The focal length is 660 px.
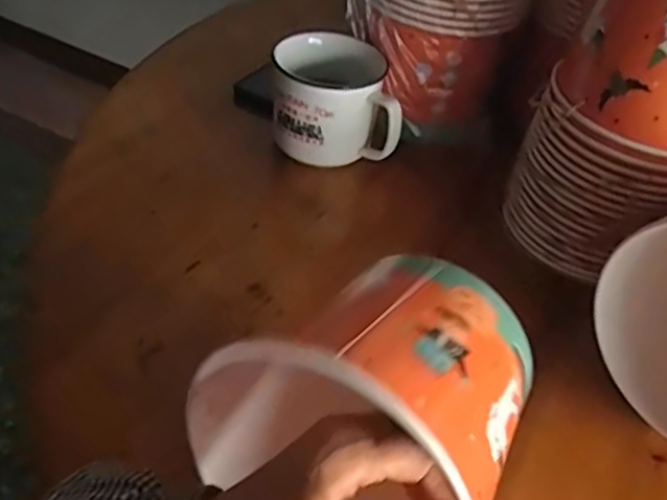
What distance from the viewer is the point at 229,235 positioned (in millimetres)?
567

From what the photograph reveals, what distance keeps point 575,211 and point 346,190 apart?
212 millimetres

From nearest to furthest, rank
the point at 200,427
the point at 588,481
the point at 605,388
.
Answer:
the point at 200,427
the point at 588,481
the point at 605,388

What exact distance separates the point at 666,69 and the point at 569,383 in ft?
0.753

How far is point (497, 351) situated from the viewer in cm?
34.4

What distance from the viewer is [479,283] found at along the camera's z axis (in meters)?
0.382

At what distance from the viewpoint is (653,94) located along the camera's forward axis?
460 mm

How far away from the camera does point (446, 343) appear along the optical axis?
0.320m

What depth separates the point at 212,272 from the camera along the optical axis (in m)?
0.532

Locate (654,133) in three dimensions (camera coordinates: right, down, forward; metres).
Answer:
(0.231, -0.084, 0.474)

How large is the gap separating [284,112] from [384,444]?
40.9 cm

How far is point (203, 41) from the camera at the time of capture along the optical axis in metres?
0.780

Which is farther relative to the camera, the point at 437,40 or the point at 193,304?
the point at 437,40

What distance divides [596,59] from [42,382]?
0.466m

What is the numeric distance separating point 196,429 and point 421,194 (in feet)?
1.210

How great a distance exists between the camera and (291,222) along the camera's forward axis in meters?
0.586

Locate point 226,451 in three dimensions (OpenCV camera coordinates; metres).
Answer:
(-0.061, 0.115, 0.377)

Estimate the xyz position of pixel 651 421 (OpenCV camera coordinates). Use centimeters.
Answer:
(22.6, 12.1, 46.9)

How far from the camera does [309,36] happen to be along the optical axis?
0.636 m

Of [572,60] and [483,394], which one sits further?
[572,60]

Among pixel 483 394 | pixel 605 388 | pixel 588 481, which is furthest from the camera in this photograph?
pixel 605 388

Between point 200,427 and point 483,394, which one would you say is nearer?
point 483,394

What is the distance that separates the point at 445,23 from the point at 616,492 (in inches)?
15.93
